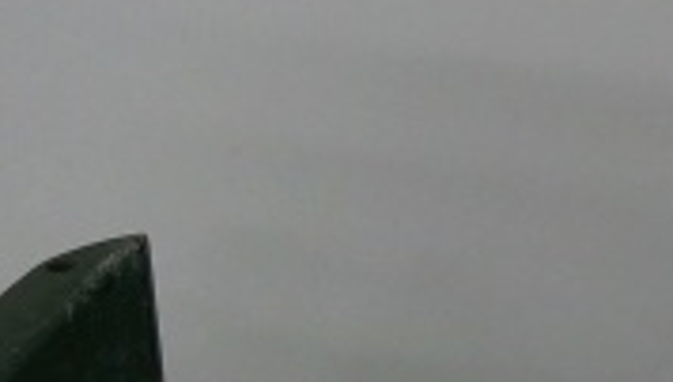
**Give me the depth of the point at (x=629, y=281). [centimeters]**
Somewhere near 13.5 cm.

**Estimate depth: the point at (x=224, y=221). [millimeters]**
Approximately 150 mm.

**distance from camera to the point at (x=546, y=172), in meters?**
Roughly 0.149 m from the viewpoint.

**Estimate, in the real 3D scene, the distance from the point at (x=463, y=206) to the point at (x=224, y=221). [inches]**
It's about 1.7 in.

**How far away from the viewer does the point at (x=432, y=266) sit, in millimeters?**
I'd estimate 140 mm.

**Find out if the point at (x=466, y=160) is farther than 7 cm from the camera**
Yes

